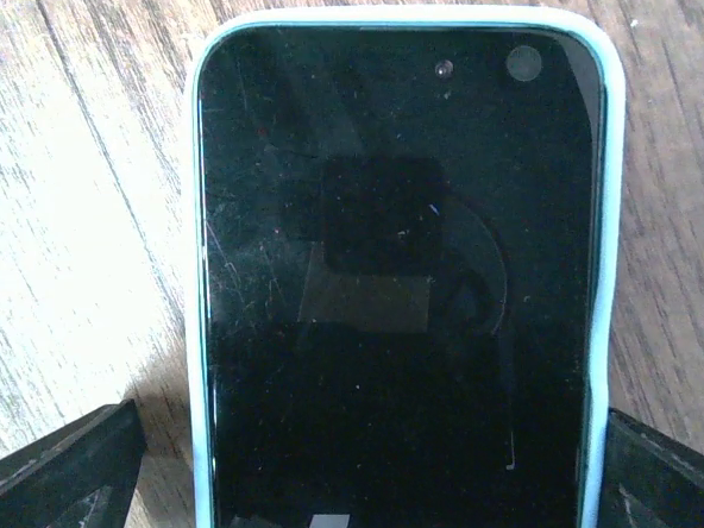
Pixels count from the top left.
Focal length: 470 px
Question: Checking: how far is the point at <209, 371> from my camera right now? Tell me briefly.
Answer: I'd say 87mm.

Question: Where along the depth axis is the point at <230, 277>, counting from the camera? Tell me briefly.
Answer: The depth is 85mm.

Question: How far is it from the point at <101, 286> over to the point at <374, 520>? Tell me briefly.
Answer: Around 73mm.

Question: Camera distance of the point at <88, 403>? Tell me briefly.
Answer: Estimated at 98mm.

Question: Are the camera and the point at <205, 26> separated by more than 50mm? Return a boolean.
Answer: true

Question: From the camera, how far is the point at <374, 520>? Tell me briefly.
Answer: The point at <374, 520> sits about 91mm away.

